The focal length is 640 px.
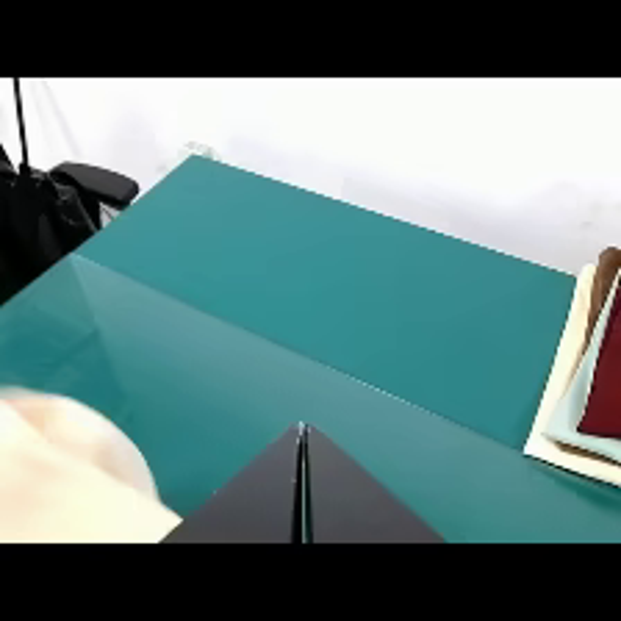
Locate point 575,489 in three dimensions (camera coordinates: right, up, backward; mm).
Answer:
(315, -149, -657)

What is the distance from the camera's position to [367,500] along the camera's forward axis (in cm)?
14.2

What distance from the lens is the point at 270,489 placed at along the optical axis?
0.489 feet

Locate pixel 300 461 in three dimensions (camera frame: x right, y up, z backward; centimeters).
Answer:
(0.8, -3.2, -17.2)

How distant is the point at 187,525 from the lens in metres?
0.132

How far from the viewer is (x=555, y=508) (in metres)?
0.645

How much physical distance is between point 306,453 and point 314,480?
1.6 cm

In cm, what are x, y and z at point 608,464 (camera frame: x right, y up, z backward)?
(35.5, -12.5, -66.8)

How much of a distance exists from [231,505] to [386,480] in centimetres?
57.1

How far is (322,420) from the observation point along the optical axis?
29.27 inches

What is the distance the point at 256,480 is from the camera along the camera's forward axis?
0.154 meters

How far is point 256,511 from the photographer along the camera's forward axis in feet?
0.453

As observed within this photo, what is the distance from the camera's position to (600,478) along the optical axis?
66.0 centimetres

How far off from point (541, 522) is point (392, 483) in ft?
0.493

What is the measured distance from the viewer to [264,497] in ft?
0.475
